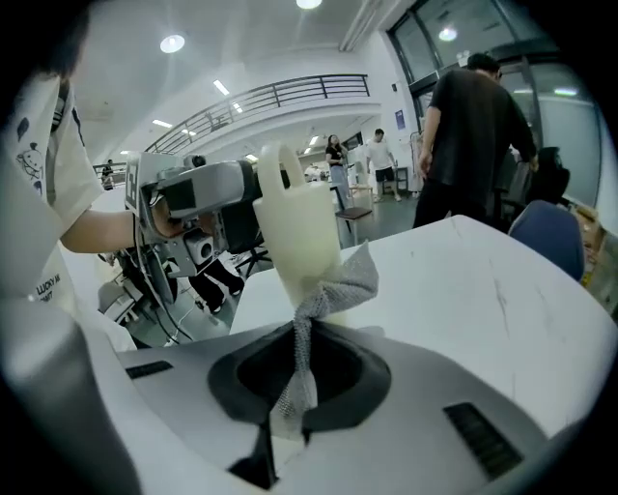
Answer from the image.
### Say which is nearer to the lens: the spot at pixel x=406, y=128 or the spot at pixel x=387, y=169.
spot at pixel x=406, y=128

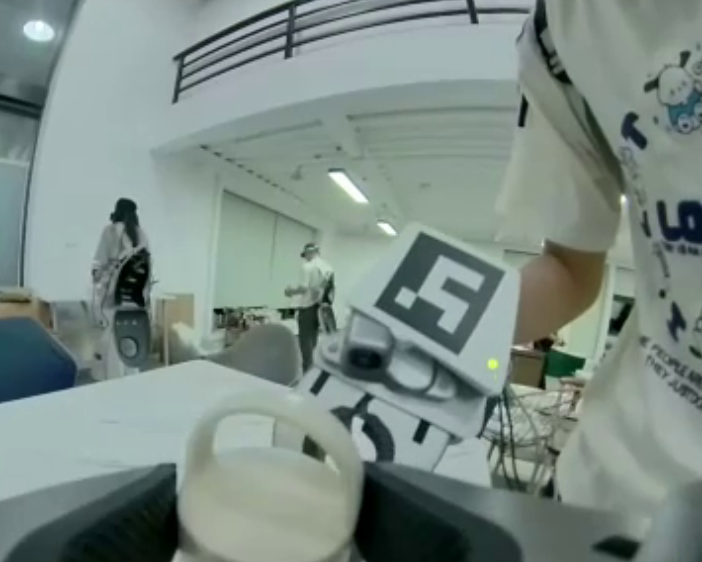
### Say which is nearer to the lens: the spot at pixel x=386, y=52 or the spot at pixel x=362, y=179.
spot at pixel x=386, y=52

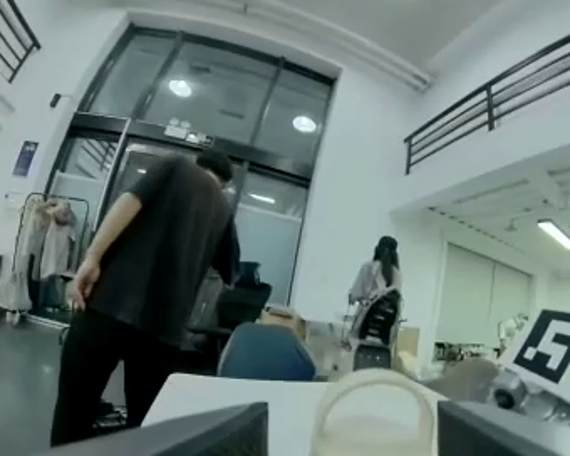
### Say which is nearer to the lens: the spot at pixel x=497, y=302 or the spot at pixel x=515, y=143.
spot at pixel x=515, y=143

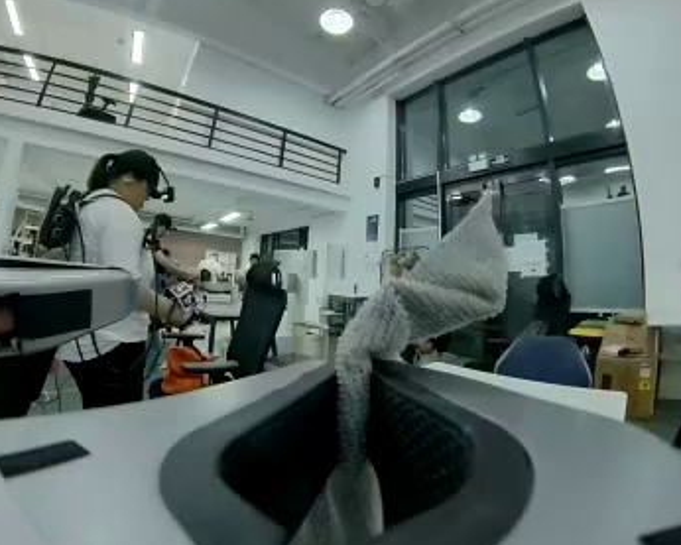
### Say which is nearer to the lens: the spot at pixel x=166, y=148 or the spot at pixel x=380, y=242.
spot at pixel x=166, y=148

